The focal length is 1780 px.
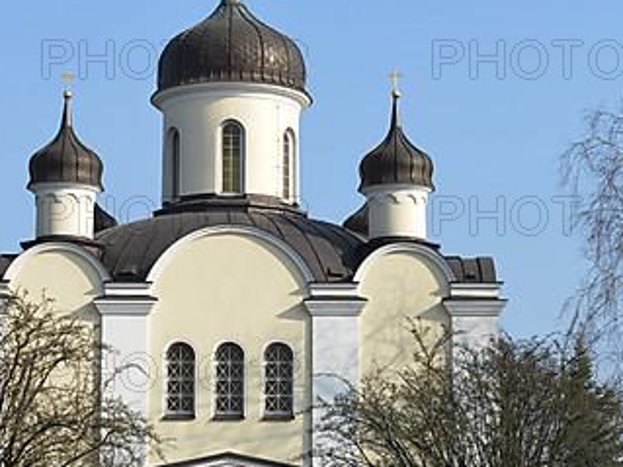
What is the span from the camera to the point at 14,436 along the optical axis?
2759 cm

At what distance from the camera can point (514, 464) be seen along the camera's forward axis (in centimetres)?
2686

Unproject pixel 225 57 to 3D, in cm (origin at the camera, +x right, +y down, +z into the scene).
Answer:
(-184, -377, 3817)

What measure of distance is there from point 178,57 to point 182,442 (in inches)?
359

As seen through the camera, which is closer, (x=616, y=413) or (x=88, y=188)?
(x=616, y=413)

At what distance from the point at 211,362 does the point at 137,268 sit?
2.44 meters

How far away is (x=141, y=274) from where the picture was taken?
34752 mm

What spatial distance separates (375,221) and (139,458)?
287 inches

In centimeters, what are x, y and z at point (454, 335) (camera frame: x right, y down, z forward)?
(275, 196, 3444)

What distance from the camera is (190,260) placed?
34.9 metres

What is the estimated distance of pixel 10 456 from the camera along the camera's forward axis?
27.5 m

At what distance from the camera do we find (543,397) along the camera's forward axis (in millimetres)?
27405

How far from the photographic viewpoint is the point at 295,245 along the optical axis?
35.4m

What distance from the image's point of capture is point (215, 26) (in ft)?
126

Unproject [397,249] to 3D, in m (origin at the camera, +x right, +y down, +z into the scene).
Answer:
(1.69, 0.31, 35.14)

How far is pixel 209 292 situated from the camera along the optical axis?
34711mm

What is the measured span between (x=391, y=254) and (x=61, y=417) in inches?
351

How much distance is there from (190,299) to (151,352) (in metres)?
1.29

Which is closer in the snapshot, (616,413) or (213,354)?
(616,413)

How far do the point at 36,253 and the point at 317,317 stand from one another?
5669 mm

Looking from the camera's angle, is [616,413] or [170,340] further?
[170,340]
